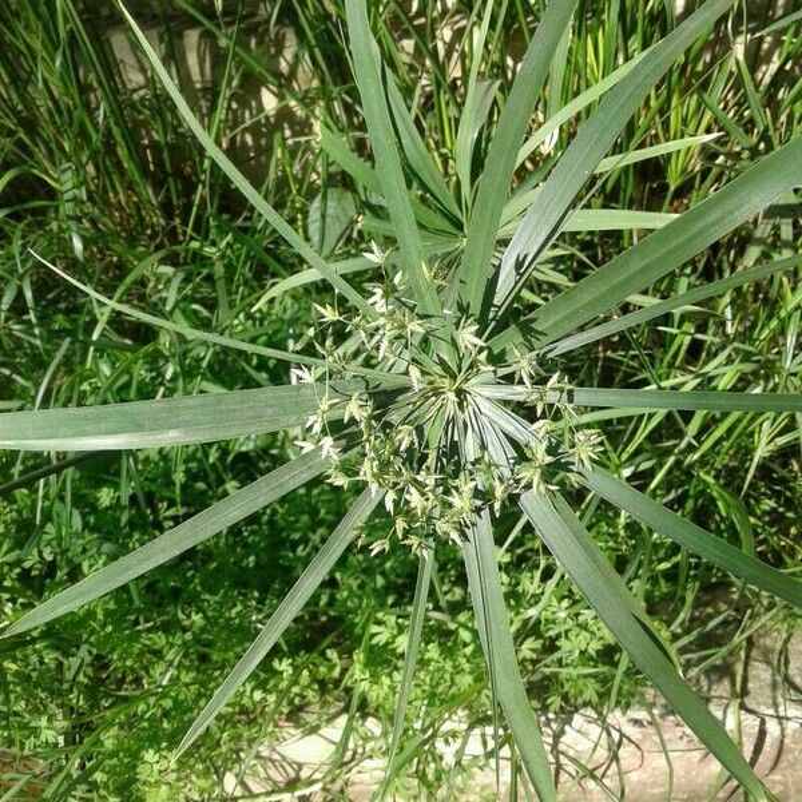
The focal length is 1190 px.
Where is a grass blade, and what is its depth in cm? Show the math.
Location: (631, 628)
Opposite edges: (529, 492), (759, 797)
Size in pixels = sqrt((759 - 529)^2 + (797 - 492)^2) = 382 px
Physical size ≈ 12.1 cm
Depth = focal length * physical size / size in pixels = 1190 * 12.1 / 382 = 37.7 cm
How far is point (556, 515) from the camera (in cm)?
39.6
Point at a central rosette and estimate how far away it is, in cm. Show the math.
Location: (437, 419)
Opposite edges: (298, 370), (574, 472)
Size in pixels = sqrt((574 - 298)^2 + (472 - 370)^2) = 294 px
Physical size ≈ 9.7 cm
Depth = focal length * physical size / size in pixels = 1190 * 9.7 / 294 = 39.3 cm
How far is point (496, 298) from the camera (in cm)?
40.6
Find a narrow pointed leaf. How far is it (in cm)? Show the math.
Location: (177, 540)
Opposite edges: (6, 636), (324, 460)
Size in pixels = sqrt((324 - 6)^2 + (636 - 460)^2) = 363 px
Physical size ≈ 11.8 cm
Depth = focal length * physical size / size in pixels = 1190 * 11.8 / 363 = 38.7 cm
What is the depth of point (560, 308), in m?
0.382
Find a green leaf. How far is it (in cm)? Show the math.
Location: (241, 179)
Opposite edges: (118, 0), (369, 316)
Size in pixels = sqrt((369 - 118)^2 + (316 - 0)^2) = 404 px
Physical size ≈ 12.7 cm
Depth = focal length * physical size / size in pixels = 1190 * 12.7 / 404 = 37.4 cm
